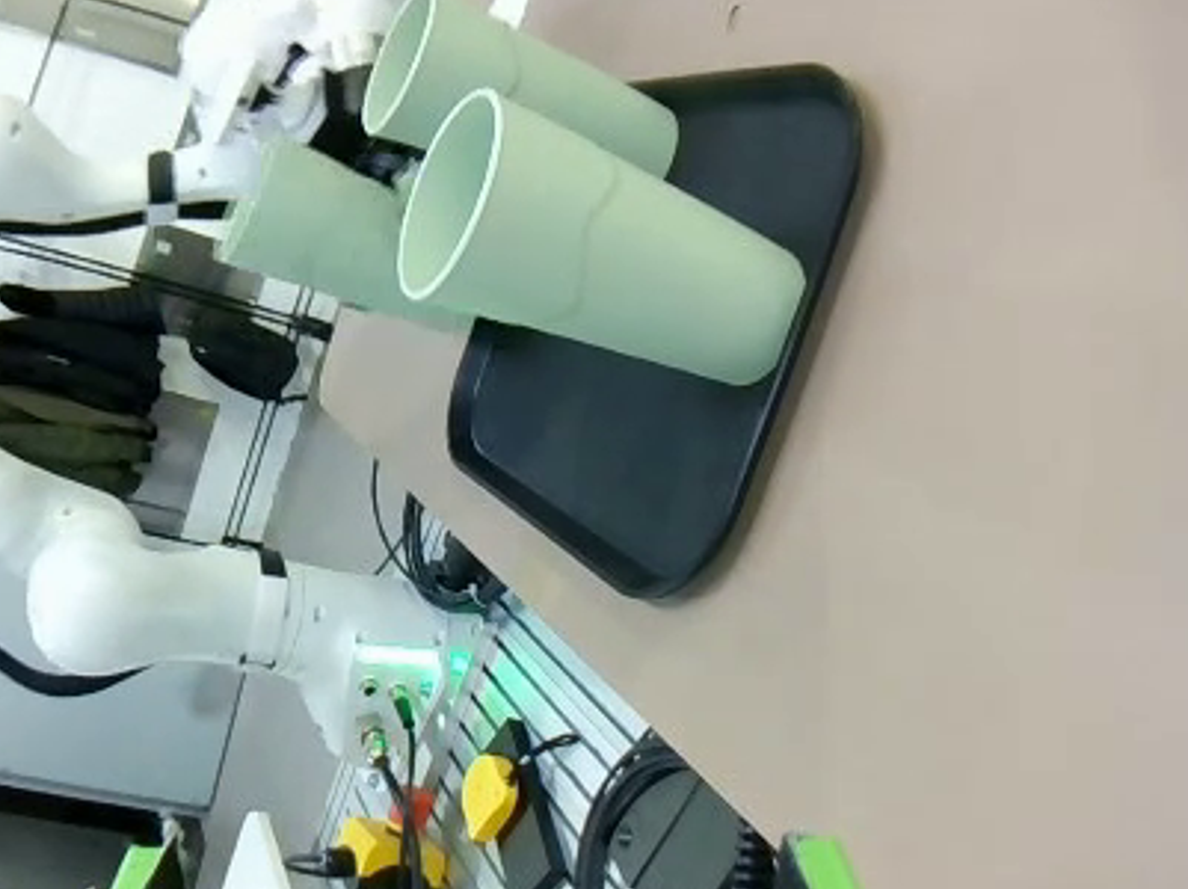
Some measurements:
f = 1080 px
how wide the cup at [531, 229] is? Measure in cm. Leave out the unit.
Answer:
7.2
